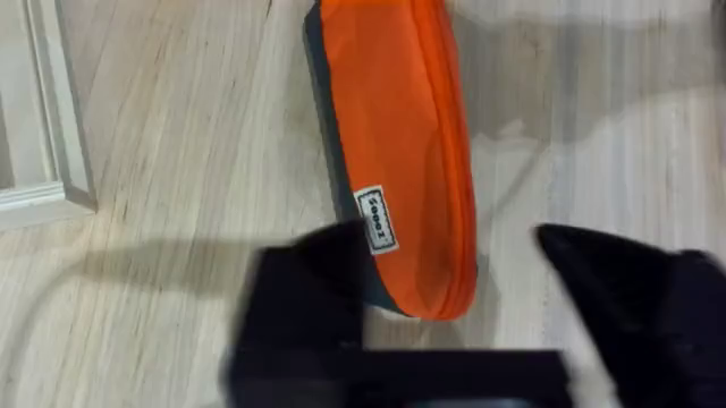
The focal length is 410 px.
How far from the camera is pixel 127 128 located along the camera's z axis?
0.829ft

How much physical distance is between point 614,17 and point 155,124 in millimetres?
386

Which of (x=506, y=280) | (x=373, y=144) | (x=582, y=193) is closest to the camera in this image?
(x=373, y=144)

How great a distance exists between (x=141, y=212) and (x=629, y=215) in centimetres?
35.5

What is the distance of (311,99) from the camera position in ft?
0.931

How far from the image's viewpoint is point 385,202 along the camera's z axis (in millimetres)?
228

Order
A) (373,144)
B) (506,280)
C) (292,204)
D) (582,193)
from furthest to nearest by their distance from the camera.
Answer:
1. (582,193)
2. (506,280)
3. (292,204)
4. (373,144)

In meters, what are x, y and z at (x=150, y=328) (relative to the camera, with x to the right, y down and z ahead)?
(-0.119, 0.069, 0.236)

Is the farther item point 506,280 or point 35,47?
point 506,280

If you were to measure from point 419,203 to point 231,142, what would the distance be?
132 millimetres

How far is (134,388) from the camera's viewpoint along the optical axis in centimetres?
22.9

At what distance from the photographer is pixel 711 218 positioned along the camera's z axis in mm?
349

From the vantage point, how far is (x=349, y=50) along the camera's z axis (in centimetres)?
23.5

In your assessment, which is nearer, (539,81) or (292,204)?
(292,204)

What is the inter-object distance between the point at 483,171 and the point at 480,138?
2.5 centimetres

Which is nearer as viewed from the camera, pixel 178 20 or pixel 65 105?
pixel 65 105

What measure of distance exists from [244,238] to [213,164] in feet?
0.166

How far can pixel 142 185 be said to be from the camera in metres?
0.249

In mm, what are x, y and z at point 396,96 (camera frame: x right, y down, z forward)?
(19, -58, 217)

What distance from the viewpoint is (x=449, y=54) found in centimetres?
20.7

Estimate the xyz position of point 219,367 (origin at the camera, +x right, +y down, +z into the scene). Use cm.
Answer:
(-8.1, 9.3, 24.1)

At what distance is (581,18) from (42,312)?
0.445m

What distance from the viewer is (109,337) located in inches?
9.09
